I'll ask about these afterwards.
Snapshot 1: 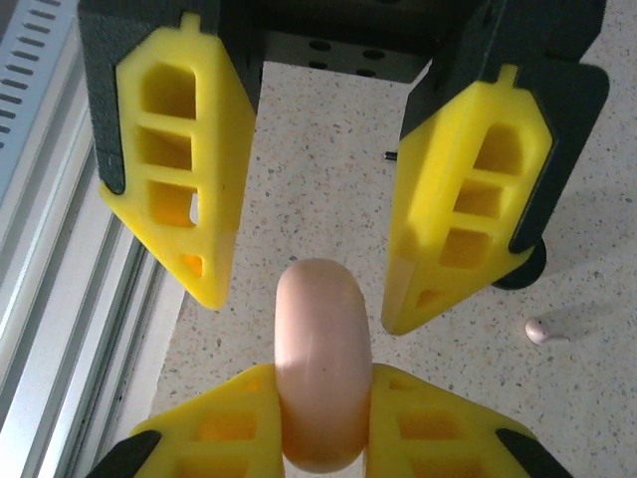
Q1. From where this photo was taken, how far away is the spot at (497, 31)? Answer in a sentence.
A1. The z-distance from the camera to the spot at (497, 31) is 0.070 meters.

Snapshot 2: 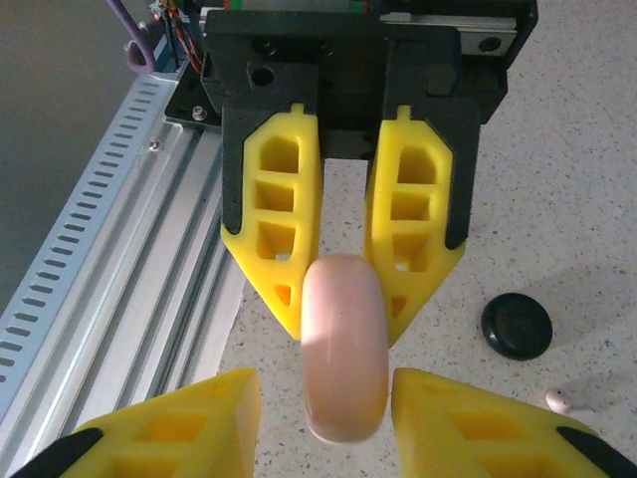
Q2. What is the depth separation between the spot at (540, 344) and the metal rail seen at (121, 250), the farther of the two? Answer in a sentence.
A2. The depth gap between the spot at (540, 344) and the farther metal rail seen at (121, 250) is 0.044 meters.

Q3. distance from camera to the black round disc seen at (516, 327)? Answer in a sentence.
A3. In camera coordinates, the black round disc seen at (516, 327) has a depth of 0.275 meters.

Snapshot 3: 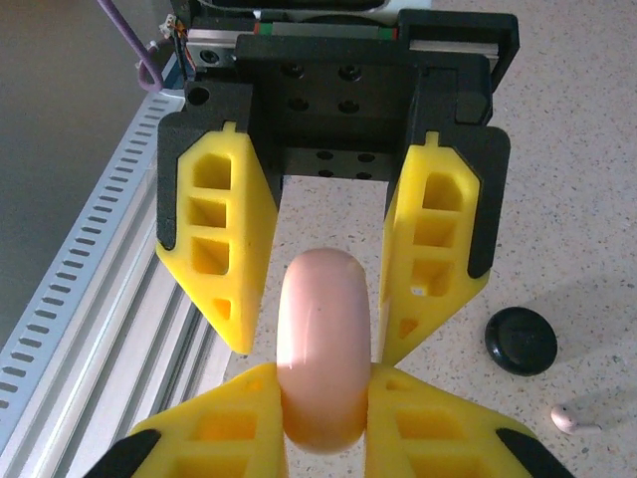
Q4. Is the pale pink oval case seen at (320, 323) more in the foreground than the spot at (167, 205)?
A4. Yes.

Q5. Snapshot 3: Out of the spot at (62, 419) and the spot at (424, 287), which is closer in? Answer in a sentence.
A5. In the comparison between the spot at (62, 419) and the spot at (424, 287), the closer to the camera is the spot at (424, 287).

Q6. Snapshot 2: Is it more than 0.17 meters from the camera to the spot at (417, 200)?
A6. No.

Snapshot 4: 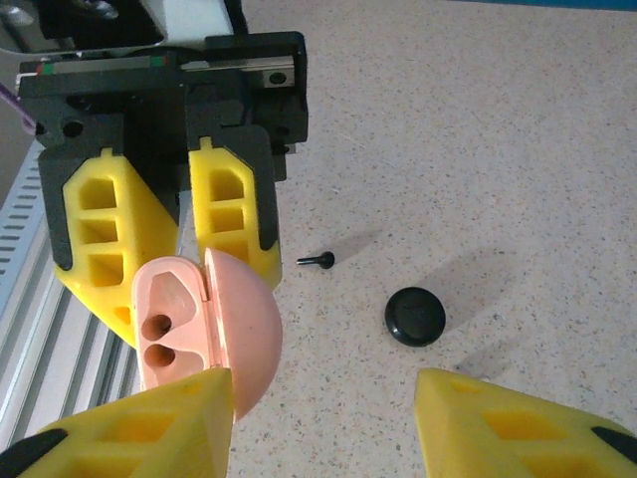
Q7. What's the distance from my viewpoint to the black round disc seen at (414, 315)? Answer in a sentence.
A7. From the lens, the black round disc seen at (414, 315) is about 0.311 meters away.

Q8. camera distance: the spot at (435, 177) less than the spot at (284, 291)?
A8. No.

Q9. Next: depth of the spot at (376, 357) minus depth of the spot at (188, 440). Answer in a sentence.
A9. Taking the spot at (188, 440) as the reference, the spot at (376, 357) is farther away by 0.251 meters.

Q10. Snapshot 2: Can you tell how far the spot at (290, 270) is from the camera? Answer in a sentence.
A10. By my estimate, the spot at (290, 270) is 0.108 meters from the camera.

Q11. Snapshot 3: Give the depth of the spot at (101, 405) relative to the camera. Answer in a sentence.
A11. In camera coordinates, the spot at (101, 405) has a depth of 0.277 meters.

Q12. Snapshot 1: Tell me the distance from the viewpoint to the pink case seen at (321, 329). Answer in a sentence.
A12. The camera's distance to the pink case seen at (321, 329) comes out to 0.075 meters.

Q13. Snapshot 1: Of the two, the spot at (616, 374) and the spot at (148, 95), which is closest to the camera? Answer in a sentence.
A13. Of the spot at (616, 374) and the spot at (148, 95), the lower depth value goes to the spot at (148, 95).

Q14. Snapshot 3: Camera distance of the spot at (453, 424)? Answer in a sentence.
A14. Seen from the camera, the spot at (453, 424) lies at a depth of 0.067 meters.

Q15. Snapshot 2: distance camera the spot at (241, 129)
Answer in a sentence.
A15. The range from the camera to the spot at (241, 129) is 0.105 meters.

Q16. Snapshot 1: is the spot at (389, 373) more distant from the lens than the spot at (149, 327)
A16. No.

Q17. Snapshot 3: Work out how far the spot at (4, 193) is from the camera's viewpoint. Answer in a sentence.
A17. The spot at (4, 193) lies at roughly 0.358 meters from the camera.

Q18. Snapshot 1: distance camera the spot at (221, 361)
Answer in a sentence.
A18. From where the picture was taken, the spot at (221, 361) is about 0.252 meters away.

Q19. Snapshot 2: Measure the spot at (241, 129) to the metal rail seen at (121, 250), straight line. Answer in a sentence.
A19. The distance separating the spot at (241, 129) and the metal rail seen at (121, 250) is roughly 0.256 meters.

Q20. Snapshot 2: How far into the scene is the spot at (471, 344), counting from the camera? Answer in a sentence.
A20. The spot at (471, 344) lies at roughly 0.290 meters from the camera.

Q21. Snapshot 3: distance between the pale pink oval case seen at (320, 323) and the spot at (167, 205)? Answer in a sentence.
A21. A string stretched from the pale pink oval case seen at (320, 323) to the spot at (167, 205) would measure 0.059 meters.

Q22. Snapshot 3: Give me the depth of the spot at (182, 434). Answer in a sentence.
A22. In camera coordinates, the spot at (182, 434) has a depth of 0.062 meters.

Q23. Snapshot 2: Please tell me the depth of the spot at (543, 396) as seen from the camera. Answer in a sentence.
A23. The range from the camera to the spot at (543, 396) is 0.275 meters.

